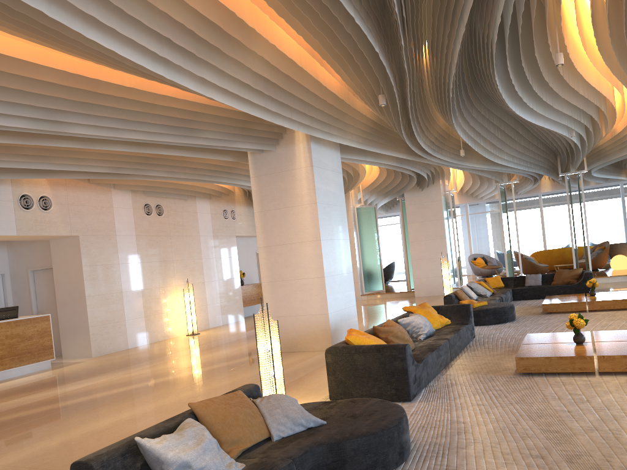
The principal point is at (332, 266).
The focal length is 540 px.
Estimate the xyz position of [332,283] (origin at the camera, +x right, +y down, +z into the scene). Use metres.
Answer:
(0.01, 0.30, 9.39)

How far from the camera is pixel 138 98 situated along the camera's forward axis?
277 inches

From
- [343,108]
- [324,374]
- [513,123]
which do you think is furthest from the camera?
[513,123]

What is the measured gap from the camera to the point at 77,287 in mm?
11549

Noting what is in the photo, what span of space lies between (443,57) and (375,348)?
11.7 feet

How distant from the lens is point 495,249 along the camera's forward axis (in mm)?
24648

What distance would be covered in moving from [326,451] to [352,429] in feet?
0.92

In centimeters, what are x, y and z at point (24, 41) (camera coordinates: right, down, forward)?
(-308, -226, 544)

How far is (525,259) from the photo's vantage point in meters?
19.1

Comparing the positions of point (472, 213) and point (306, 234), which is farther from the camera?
point (472, 213)

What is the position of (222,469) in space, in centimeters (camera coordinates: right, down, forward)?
(-62, 115, 307)

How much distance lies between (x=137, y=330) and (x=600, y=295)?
10.2 metres

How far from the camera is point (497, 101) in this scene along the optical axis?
8949 millimetres

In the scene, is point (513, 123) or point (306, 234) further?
point (513, 123)

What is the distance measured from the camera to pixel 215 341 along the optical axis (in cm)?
1213

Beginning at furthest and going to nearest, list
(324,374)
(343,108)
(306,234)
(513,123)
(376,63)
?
(513,123)
(306,234)
(343,108)
(324,374)
(376,63)

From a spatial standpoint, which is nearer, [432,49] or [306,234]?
[432,49]

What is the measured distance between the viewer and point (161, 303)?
44.3 feet

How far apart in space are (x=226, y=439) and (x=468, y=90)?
666cm

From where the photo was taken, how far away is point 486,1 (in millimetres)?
5055

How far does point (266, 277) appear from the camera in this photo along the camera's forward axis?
9599 millimetres

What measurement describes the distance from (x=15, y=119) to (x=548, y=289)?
11.7 meters

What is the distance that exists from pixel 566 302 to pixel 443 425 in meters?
6.95
